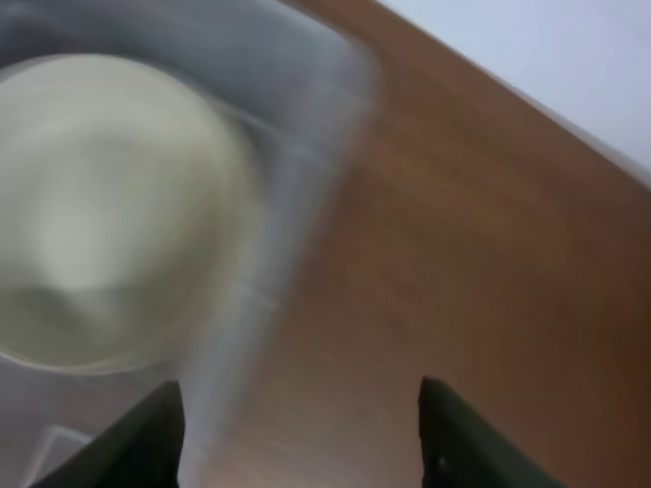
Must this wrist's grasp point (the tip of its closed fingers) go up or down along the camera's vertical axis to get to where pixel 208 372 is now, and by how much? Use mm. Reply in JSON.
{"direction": "down", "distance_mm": 66}

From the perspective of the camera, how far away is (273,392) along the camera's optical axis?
0.352 m

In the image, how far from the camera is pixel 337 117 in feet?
1.278

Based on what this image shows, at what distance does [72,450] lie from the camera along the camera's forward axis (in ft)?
1.004

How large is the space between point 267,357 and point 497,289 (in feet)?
0.729

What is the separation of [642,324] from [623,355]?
4.0cm

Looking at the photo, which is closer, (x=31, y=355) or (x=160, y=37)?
(x=31, y=355)

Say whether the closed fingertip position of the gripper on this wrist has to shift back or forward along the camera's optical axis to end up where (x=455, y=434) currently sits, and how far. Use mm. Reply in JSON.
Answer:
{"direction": "back", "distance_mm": 26}

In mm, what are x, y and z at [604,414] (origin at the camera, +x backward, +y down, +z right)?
(-444, 164, 268)

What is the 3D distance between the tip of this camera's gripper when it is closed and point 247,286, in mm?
265

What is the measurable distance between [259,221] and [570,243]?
12.19 inches

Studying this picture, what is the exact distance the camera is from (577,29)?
0.369 metres

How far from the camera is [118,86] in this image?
0.319m

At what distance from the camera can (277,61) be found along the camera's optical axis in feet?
1.239

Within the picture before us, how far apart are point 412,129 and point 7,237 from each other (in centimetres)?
33.9

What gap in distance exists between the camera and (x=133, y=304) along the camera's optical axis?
32.4 cm

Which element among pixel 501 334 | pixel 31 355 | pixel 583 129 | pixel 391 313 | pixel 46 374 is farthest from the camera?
pixel 583 129

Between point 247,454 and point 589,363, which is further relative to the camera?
point 589,363

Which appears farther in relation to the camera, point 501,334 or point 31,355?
point 501,334

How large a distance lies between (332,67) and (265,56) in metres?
0.061

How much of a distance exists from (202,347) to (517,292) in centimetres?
29.3

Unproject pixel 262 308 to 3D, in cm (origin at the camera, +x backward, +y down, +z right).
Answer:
(-35.5, 5.2, -5.2)

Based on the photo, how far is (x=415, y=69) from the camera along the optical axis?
418 millimetres

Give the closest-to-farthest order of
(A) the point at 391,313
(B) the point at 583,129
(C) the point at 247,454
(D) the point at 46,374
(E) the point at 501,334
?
(D) the point at 46,374
(C) the point at 247,454
(A) the point at 391,313
(E) the point at 501,334
(B) the point at 583,129

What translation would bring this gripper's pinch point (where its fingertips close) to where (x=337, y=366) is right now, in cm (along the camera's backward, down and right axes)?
(-27.5, 6.8, 1.6)

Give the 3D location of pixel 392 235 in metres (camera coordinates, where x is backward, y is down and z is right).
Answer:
(-0.395, -0.008, 0.058)

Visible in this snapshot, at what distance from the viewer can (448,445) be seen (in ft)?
0.225
